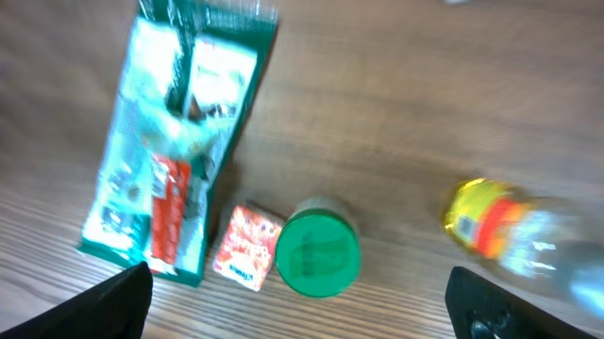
- If a cloth is pulled across the picture starting from the right edge, which gets covered first: the red-orange packet at (246, 250) or the bottle at (533, 240)?
- The bottle.
- Measured horizontally, which is nearer the right border of the photo: the bottle at (533, 240) or the red-orange packet at (246, 250)?
- The bottle.
- To bring the camera into contact with one of the red-orange packet at (246, 250) or the bottle at (533, 240), which needs less travel?
- The bottle.
